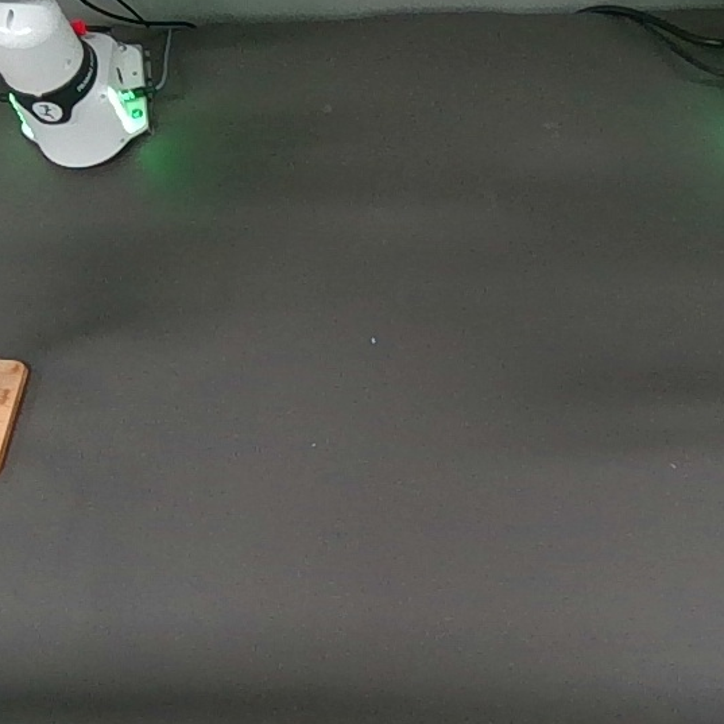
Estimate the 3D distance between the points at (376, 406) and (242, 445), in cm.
17.7
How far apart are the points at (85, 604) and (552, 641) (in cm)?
54.9
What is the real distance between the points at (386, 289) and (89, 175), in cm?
46.9
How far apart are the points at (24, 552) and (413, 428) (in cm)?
49.6
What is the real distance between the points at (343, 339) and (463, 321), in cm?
16.0
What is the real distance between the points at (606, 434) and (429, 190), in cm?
41.7
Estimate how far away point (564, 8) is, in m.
1.334
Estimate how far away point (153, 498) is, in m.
1.088
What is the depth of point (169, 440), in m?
1.116
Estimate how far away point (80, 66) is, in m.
1.147
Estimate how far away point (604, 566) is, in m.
1.037
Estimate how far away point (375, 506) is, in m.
1.076
